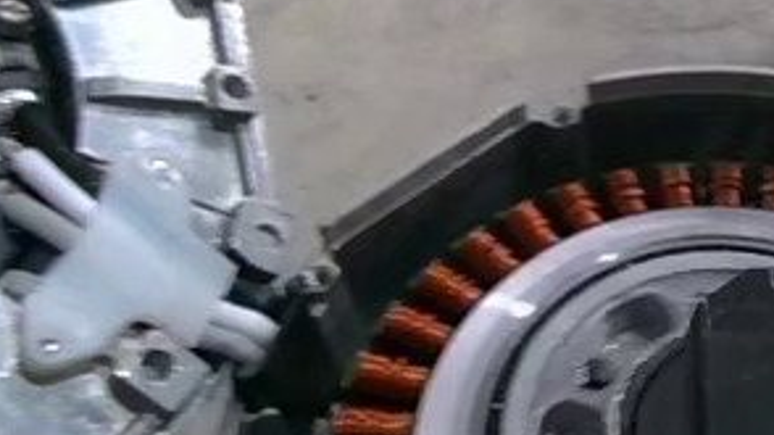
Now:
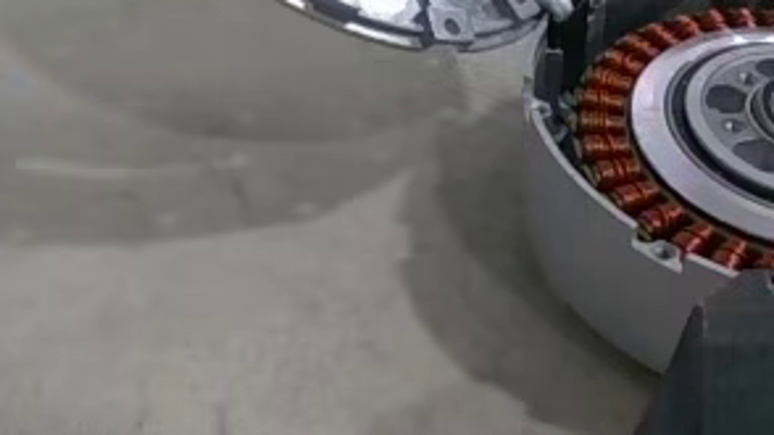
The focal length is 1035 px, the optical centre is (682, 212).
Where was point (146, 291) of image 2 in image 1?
out of view
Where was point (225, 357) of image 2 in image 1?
out of view
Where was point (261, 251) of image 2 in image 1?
out of view
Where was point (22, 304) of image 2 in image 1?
out of view
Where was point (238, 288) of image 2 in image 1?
out of view
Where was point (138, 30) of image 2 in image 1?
out of view
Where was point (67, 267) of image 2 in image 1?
out of view
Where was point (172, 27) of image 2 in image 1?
out of view
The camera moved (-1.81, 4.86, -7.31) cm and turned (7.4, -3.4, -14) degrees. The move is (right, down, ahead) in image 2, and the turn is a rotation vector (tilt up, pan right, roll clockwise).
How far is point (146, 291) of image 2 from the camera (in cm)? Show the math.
In image 1: out of view, so can't triangulate
Depth by eye ≈ 15.2 cm
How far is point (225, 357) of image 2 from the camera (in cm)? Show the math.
In image 1: out of view, so can't triangulate
Depth by eye ≈ 14.7 cm
